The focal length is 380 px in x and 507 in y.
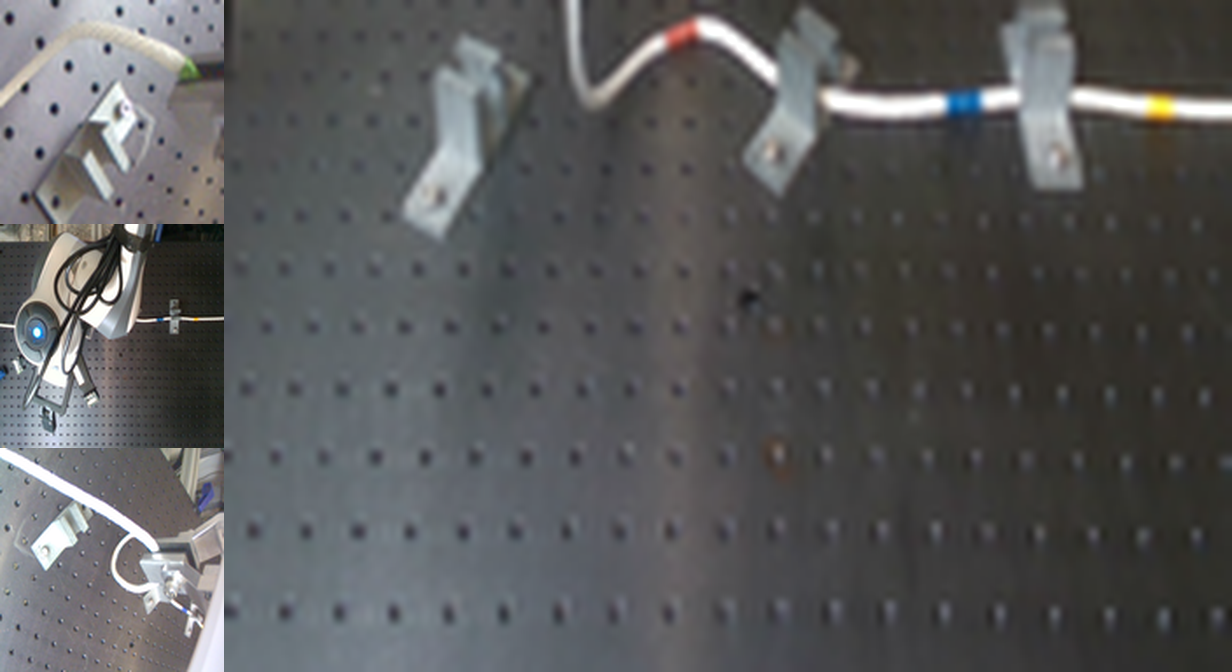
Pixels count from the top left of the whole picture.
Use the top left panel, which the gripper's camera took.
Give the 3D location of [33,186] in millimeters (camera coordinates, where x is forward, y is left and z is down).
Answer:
(241, 51, 37)

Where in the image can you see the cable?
[37, 69]

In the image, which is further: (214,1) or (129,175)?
(214,1)

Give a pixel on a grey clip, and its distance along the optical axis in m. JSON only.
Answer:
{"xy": [97, 154], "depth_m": 0.259}

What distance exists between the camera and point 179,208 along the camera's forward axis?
1.066 ft

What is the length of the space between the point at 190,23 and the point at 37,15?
146 millimetres

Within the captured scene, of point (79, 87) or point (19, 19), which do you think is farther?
point (79, 87)

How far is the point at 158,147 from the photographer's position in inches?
12.04

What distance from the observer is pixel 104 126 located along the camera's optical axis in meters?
0.24

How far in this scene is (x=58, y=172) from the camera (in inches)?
9.74

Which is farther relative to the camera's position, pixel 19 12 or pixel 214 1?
pixel 214 1

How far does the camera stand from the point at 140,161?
29.5cm

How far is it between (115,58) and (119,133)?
0.04 m

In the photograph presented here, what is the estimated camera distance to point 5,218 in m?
0.23

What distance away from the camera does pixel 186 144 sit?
0.33 meters

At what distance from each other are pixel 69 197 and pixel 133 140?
0.212 ft

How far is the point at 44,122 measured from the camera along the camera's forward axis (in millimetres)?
244

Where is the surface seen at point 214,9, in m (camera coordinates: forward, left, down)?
(0.344, -0.099, -0.074)

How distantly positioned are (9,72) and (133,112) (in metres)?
0.10
